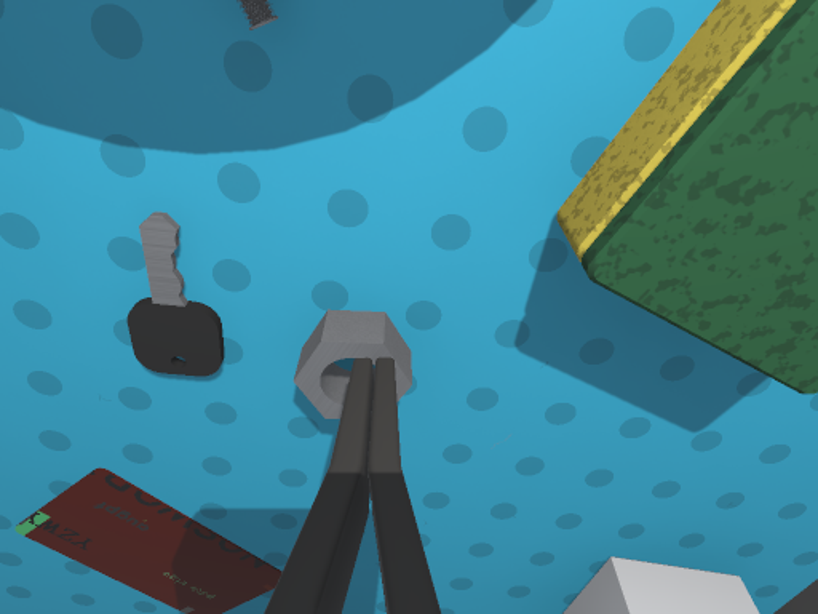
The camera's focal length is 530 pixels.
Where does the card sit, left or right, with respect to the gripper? left
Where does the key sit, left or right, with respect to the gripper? left
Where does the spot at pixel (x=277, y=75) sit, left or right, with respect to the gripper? left
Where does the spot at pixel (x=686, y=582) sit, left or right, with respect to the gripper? right
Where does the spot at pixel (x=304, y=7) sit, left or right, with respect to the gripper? left
